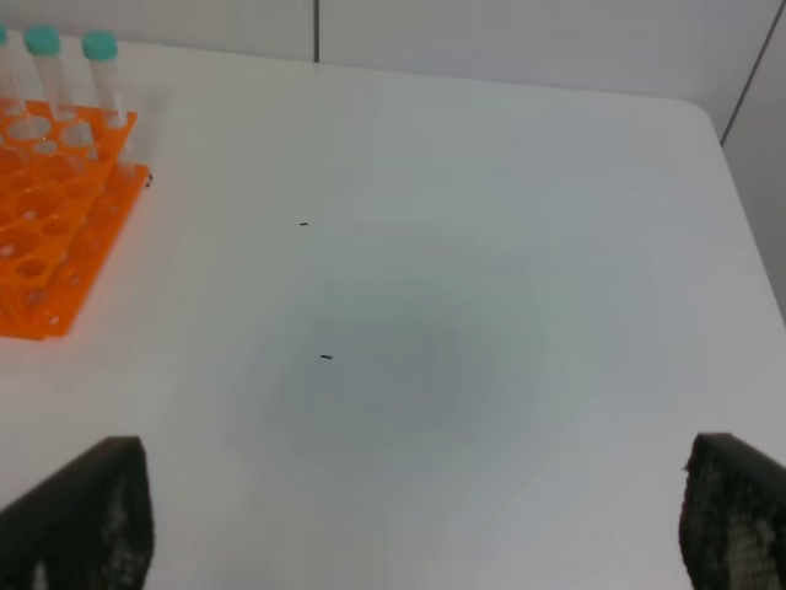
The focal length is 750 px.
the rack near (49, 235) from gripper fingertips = 40.8 centimetres
